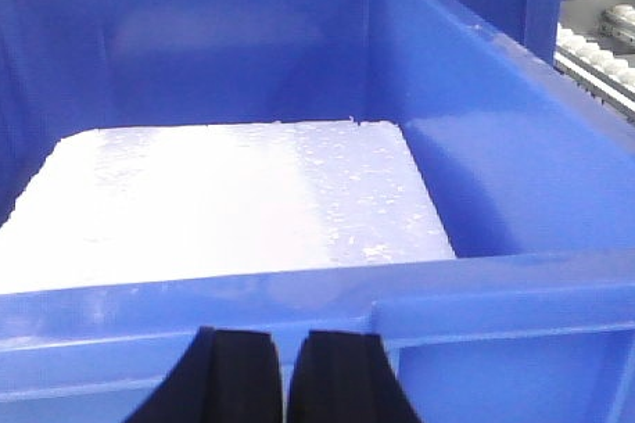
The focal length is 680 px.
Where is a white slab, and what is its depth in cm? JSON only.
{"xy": [212, 203], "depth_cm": 40.7}
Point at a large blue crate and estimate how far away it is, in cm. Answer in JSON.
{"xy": [533, 341], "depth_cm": 20.2}
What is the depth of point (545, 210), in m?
0.294
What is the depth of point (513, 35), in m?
0.635
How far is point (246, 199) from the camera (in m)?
0.407
